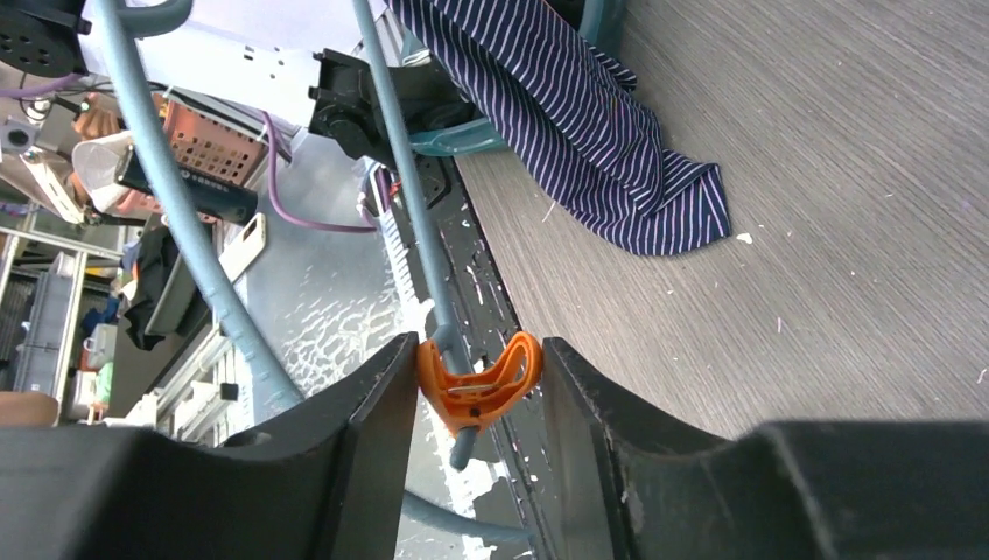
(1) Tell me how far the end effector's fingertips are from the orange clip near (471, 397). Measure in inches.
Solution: 0.6 inches
